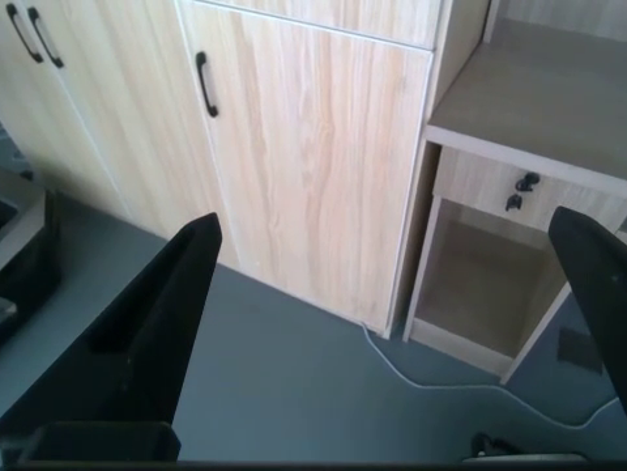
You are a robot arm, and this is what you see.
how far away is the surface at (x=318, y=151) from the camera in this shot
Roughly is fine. 31 in
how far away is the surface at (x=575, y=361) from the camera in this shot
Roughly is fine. 42 in
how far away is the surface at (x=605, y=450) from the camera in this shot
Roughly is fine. 37 in
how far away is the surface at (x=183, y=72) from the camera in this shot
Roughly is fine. 32 in
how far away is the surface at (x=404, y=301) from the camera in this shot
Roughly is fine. 41 in
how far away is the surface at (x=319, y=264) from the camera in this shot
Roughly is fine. 40 in
